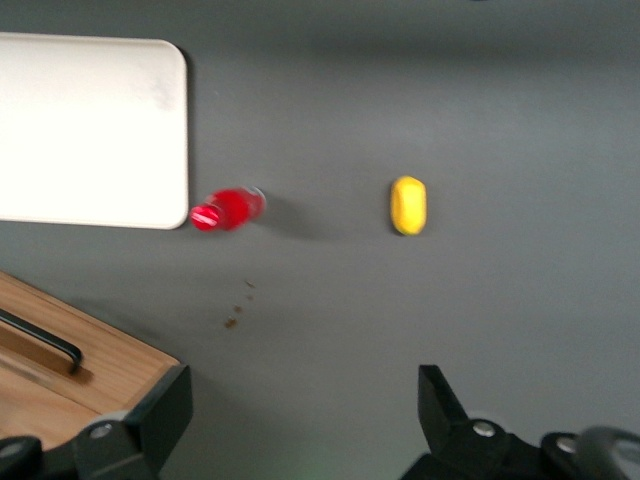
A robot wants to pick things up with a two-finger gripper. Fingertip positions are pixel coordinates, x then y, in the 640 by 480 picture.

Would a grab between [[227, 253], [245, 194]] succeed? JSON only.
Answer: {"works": false, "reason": "slips"}

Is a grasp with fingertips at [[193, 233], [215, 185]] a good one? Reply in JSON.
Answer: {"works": true}

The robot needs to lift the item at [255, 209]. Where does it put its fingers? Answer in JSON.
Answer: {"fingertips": [[211, 191], [229, 235]]}

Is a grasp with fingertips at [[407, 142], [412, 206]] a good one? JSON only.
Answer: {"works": false, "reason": "finger_hits_object"}

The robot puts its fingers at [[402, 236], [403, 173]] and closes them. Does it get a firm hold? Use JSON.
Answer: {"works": true}

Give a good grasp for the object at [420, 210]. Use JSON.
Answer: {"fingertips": [[386, 205], [428, 205]]}

